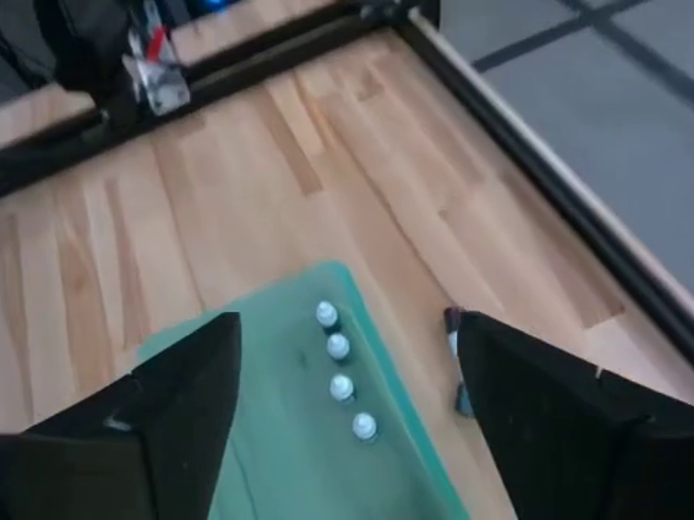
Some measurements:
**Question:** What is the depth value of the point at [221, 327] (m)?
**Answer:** Looking through the camera, the point at [221, 327] is about 0.09 m away.

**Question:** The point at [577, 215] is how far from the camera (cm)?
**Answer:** The distance from the camera to the point at [577, 215] is 45 cm.

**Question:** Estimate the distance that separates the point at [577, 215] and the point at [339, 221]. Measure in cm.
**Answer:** The direct distance between the point at [577, 215] and the point at [339, 221] works out to 23 cm.

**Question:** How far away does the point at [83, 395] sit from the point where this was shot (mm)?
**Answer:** The z-distance from the camera to the point at [83, 395] is 434 mm.

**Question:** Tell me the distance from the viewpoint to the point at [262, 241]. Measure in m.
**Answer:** The z-distance from the camera to the point at [262, 241] is 0.49 m.

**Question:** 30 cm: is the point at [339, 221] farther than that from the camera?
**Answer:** Yes.

